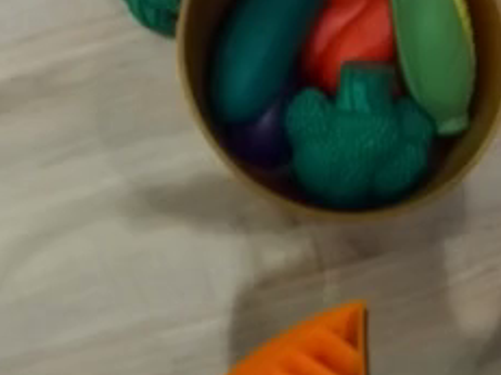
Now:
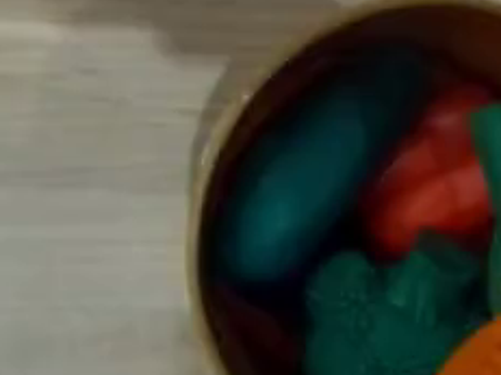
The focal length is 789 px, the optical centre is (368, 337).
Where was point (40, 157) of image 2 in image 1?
[107, 128]
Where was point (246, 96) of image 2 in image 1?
out of view
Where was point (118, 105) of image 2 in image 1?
[147, 79]
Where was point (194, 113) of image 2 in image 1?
hidden
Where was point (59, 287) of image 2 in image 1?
[142, 213]
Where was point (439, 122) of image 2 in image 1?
out of view
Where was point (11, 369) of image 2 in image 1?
[126, 280]
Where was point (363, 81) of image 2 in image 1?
out of view
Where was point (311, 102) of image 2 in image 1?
out of view
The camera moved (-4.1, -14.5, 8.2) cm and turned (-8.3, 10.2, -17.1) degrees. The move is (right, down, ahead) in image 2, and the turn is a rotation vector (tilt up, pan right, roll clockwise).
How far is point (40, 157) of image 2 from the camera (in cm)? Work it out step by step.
In image 1: (107, 128)
Lens distortion: small
With the camera's turn undone = (107, 128) rotated by (8.3, -10.2, 17.1) degrees = (24, -121)
Shift in y = -121 − 157 = -278 px
Pixels from centre = -121 − 337 = -458 px
Depth = (focal length × move down − pixels from centre × move ahead) / shift = (789 × (-14.5) − (-458) × 8.2) / (-278) = (-11440.5 − (-3755.6)) / (-278) = -7684.9 / (-278) = 27.6 cm
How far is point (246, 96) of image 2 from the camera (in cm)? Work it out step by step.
In image 1: out of view, so can't triangulate
Depth by eye ≈ 19.3 cm
